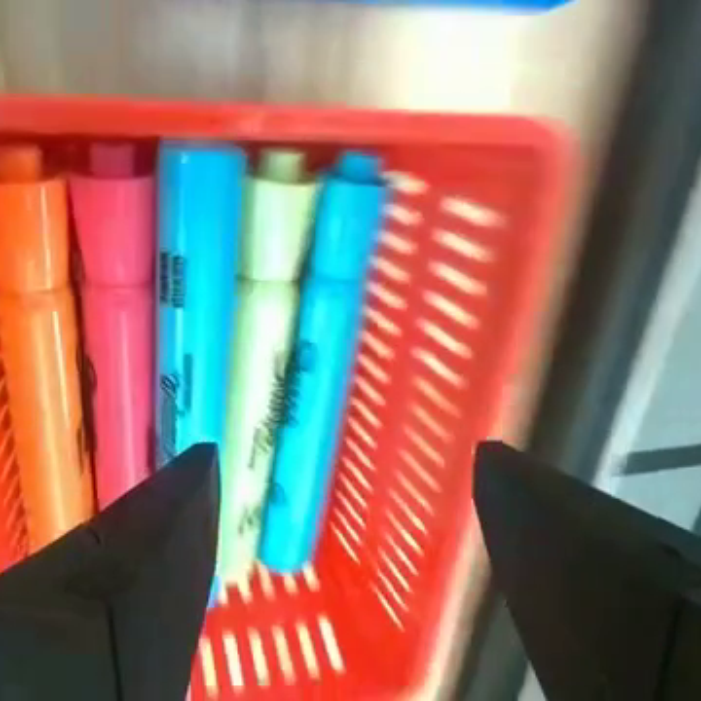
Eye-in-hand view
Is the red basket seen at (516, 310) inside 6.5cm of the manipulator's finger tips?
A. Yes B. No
A

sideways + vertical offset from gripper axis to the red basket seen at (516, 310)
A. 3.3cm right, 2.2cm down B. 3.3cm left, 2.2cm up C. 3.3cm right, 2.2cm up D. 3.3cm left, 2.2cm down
C

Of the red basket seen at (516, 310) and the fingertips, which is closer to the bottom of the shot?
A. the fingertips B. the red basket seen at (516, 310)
A

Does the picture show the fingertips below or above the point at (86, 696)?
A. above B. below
A

